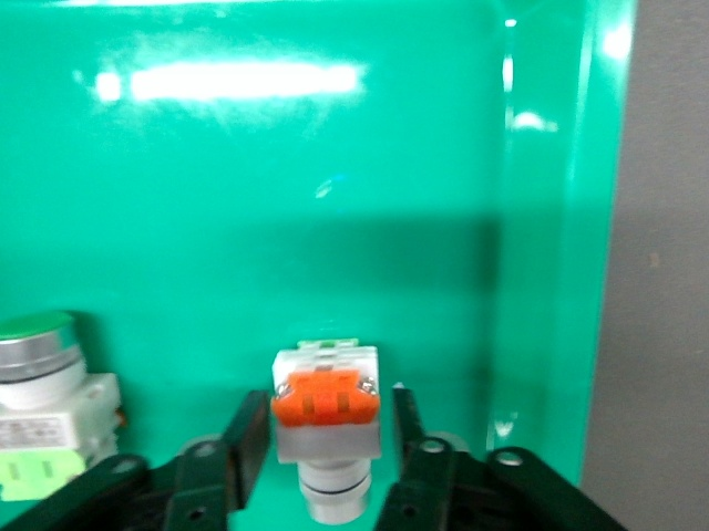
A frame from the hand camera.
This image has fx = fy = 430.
How far is the green-capped button at x=39, y=382 to the white-bodied button at x=328, y=416?
0.103 meters
Please report the distance between the lens and the green-capped button at x=39, y=382.
0.150 meters
Which has more distance from the camera: the spot at pixel x=234, y=448 or the spot at pixel x=52, y=454?
the spot at pixel x=52, y=454
I'd like to know which is nearer the camera: the spot at pixel x=435, y=438 or the spot at pixel x=82, y=449.
the spot at pixel x=435, y=438
Depth reading at the white-bodied button at x=328, y=416?
0.145 meters
